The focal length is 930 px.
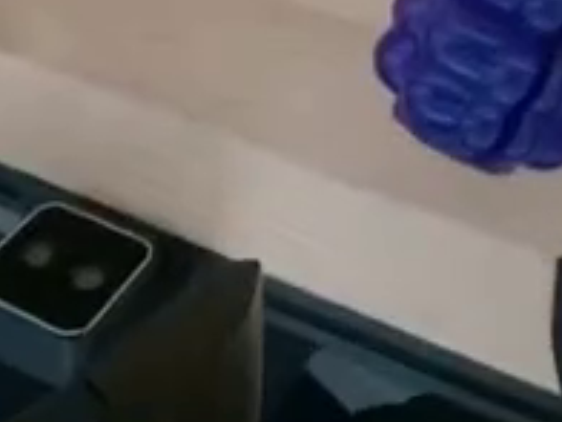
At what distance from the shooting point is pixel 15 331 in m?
0.271

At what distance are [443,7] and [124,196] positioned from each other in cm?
15.3

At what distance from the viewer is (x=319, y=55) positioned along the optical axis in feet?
0.775

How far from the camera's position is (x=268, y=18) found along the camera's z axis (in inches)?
9.33

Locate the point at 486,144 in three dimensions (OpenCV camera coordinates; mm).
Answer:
(39, -13, 174)

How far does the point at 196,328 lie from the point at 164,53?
7.21 inches

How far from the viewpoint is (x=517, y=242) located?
0.793 feet

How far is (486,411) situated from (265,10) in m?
0.135

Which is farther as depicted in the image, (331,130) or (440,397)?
(440,397)

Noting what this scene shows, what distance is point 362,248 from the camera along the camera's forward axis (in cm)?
26.6

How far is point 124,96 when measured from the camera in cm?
27.4

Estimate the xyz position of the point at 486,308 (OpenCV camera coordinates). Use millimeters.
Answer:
(57, 27, 258)

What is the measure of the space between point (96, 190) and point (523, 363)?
14.3 centimetres

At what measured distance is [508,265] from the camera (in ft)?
0.809

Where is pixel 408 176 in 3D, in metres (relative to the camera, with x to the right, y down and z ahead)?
(0.034, -0.009, 0.245)

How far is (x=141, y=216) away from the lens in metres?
0.300

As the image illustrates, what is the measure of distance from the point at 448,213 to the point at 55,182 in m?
0.135

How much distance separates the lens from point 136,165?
288 millimetres

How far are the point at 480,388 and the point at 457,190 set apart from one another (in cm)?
6.7
